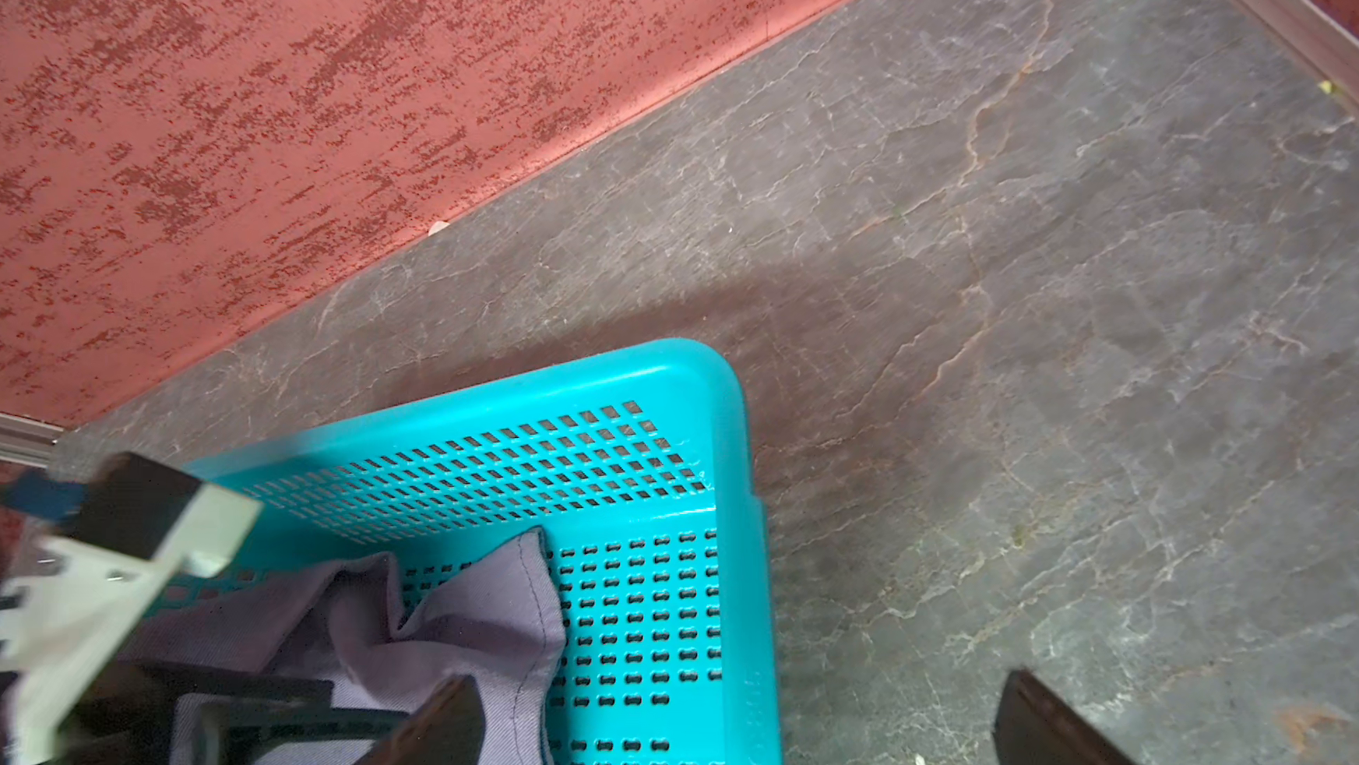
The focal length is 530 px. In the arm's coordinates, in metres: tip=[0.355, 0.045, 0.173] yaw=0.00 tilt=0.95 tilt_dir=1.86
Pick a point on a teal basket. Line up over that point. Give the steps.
Teal basket: pixel (603, 449)
Where the gripper would land: (869, 691)
Error right in the image ≈ -0.105 m
Error up in the image ≈ 0.095 m
Image right, in the arm's axes = (cos(yaw), sin(yaw)) = (cos(0.00), sin(0.00)) = (1.000, 0.000)
Image up, in the arm's axes = (-sin(yaw), cos(yaw)) = (0.000, 1.000)
Move = error right * image right + error up * image up = -0.105 * (1.000, 0.000) + 0.095 * (0.000, 1.000) = (-0.105, 0.095) m
Goal = tip + move = (0.355, 0.045) + (-0.105, 0.095) = (0.250, 0.140) m
Distance to move = sqrt((-0.105)^2 + 0.095^2) = 0.142 m
Already lined up (within 0.02 m)? 0.142 >= 0.02, so no
